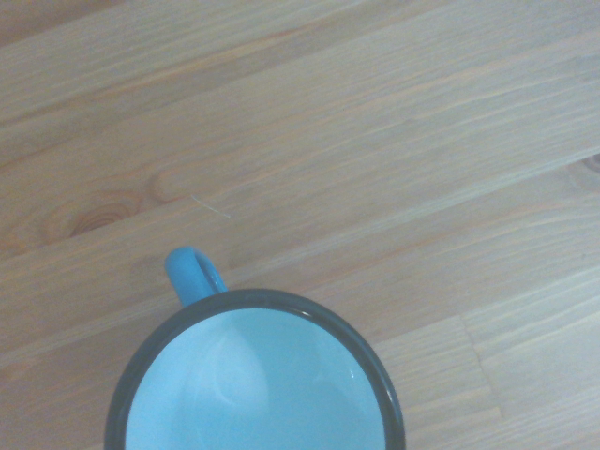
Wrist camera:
The camera depth at the spot at pixel [327, 122] is 27.6 cm.
In the real scene, the spot at pixel [521, 363] and the spot at pixel [110, 318] are separated by 18.7 cm, point to point.
In camera coordinates, the spot at pixel [131, 299] has a depth of 26.4 cm.
The depth of the spot at pixel [276, 97] is 27.9 cm.
